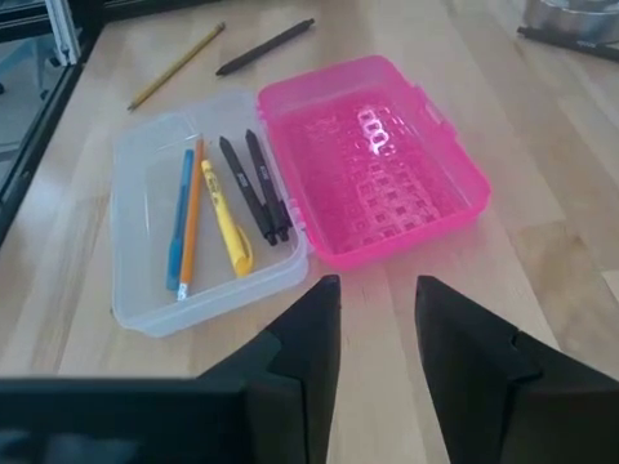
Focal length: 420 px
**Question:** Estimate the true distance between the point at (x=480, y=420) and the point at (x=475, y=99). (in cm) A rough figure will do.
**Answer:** 38 centimetres.

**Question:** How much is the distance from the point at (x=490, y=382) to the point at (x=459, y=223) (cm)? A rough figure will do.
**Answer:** 23 centimetres.

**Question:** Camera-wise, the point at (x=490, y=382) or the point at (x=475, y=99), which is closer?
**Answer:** The point at (x=490, y=382).

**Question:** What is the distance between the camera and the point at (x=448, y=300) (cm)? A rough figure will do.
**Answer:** 9 centimetres.

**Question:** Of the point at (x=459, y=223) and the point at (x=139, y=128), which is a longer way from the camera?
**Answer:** The point at (x=139, y=128).

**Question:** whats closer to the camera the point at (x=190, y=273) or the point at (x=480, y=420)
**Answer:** The point at (x=480, y=420).

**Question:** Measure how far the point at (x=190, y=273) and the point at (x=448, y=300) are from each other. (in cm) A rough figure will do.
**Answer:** 26 centimetres.

